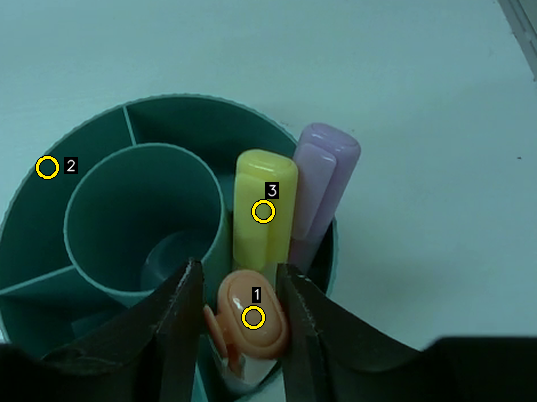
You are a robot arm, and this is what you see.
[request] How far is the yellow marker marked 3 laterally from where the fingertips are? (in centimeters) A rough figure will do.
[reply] 1 centimetre to the right.
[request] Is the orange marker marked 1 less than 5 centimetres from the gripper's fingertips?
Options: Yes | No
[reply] Yes
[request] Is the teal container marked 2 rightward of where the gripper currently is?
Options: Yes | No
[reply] No
